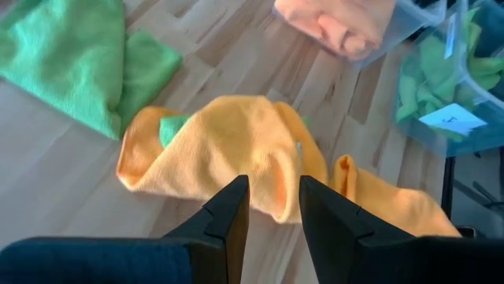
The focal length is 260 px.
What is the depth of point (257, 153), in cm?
30.1
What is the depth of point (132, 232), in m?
0.28
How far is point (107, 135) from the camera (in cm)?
29.8
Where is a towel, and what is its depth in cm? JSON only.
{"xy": [345, 23], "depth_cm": 43.6}
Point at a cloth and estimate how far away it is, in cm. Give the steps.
Position in the image: (240, 138)
Edge pixels: (282, 222), (304, 123)
Span in pixels = √((304 - 282)² + (222 - 123)²) = 101 px
Physical span ≈ 13.0 cm
Depth = focal length · physical span / span in pixels = 260 · 13.0 / 101 = 33.5 cm
